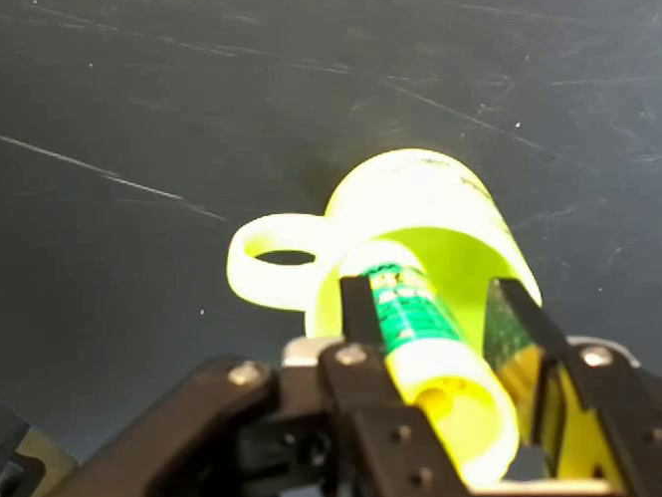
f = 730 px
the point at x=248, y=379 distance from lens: 12 cm.
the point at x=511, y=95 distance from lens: 33 cm.
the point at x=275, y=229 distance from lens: 32 cm.
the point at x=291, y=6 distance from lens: 32 cm.
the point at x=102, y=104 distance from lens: 34 cm.
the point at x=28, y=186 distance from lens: 36 cm.
